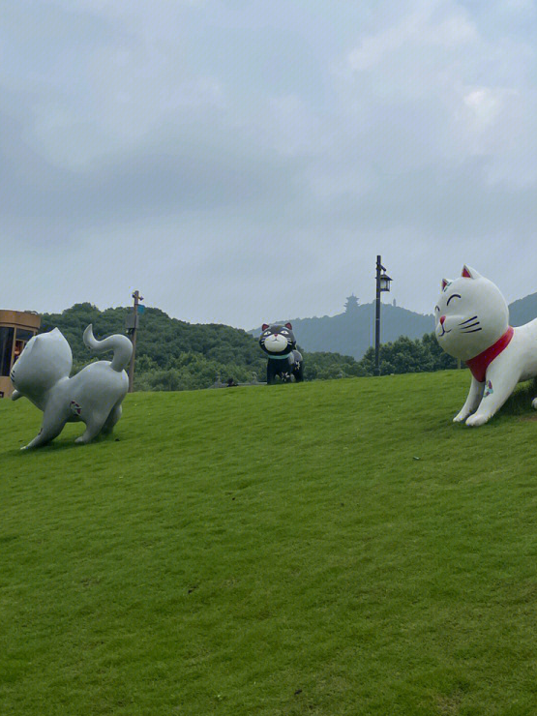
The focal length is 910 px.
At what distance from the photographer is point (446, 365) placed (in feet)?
190

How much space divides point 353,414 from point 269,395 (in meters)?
4.40

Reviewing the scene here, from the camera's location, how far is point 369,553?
859 cm

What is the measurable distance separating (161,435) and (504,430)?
22.5 feet

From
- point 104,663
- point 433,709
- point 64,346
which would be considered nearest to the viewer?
point 433,709

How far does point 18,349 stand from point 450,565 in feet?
137

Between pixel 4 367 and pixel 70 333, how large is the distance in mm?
24433

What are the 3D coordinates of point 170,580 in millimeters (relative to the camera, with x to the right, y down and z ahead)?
(-886, 2046, 8975)

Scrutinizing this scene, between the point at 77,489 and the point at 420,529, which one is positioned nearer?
the point at 420,529

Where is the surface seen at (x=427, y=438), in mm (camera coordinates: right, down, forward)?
(2225, 1123, 12799)

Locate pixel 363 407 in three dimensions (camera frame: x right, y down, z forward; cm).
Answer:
(171, 88, 1644)

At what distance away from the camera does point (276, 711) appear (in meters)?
6.37

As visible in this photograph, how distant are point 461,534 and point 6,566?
4.81m

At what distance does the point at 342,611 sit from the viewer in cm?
759

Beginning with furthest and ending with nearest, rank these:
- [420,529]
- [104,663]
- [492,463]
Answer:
[492,463]
[420,529]
[104,663]

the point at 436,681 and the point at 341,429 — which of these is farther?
the point at 341,429

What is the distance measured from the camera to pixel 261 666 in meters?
7.01

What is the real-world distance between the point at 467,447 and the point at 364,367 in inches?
1542

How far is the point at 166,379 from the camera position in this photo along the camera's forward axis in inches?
1977

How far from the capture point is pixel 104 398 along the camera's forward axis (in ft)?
55.1

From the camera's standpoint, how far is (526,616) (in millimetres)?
6831

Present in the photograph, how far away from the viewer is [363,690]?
6349mm

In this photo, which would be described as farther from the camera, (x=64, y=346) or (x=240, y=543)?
(x=64, y=346)
